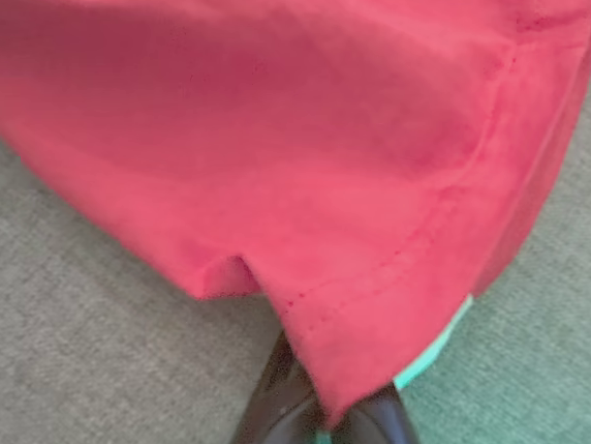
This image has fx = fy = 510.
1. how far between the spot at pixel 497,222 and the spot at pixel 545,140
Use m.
0.024 m
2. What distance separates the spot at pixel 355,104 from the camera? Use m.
0.103 m
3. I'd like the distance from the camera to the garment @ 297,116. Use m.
0.103 m
